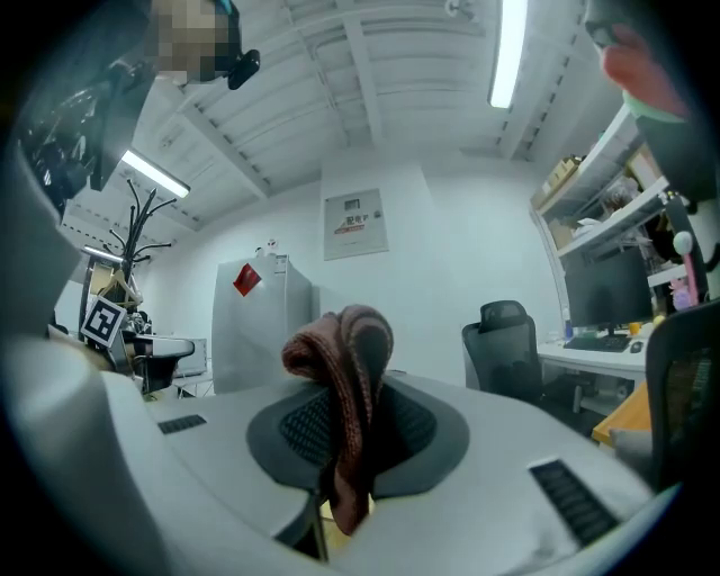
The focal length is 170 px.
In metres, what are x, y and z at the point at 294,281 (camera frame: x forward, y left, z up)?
(1.018, 0.418, 0.017)

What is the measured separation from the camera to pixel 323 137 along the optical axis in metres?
1.42

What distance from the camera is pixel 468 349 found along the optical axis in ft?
2.91

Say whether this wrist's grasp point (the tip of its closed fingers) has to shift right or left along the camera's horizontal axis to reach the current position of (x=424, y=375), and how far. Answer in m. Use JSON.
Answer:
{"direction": "right", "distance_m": 0.394}

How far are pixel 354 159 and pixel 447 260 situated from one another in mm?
1296

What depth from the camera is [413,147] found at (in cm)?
134.2

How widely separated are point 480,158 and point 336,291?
215.6cm

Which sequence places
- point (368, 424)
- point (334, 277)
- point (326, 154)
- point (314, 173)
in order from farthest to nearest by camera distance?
point (314, 173)
point (326, 154)
point (334, 277)
point (368, 424)

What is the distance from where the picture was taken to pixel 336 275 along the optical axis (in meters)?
1.19

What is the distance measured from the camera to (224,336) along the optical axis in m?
0.83

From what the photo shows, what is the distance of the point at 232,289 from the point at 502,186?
98.74 inches

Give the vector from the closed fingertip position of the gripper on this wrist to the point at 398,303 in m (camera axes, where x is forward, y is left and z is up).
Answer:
(0.955, -0.247, -0.066)

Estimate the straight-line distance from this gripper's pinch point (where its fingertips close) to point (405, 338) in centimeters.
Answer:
98.2

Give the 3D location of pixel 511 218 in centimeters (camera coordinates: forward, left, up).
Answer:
(121.4, -139.7, 61.2)

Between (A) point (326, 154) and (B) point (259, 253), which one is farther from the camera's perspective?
(A) point (326, 154)

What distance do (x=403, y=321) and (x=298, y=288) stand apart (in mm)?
715

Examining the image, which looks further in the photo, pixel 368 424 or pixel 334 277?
pixel 334 277

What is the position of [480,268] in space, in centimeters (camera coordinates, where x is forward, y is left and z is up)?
(118.3, -95.1, 12.9)

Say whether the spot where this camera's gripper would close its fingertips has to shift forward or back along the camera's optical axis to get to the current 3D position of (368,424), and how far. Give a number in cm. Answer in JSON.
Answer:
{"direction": "back", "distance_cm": 2.7}

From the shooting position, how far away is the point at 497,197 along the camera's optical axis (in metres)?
1.28

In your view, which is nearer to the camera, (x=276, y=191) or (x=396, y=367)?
(x=396, y=367)

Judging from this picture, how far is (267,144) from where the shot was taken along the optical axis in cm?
136.9

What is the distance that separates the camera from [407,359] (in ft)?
3.19

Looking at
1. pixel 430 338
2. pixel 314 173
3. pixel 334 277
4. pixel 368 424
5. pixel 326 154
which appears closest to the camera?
pixel 368 424

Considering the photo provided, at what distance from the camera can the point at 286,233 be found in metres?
1.68

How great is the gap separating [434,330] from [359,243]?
30.64 inches

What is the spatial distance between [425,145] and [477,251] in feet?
4.45
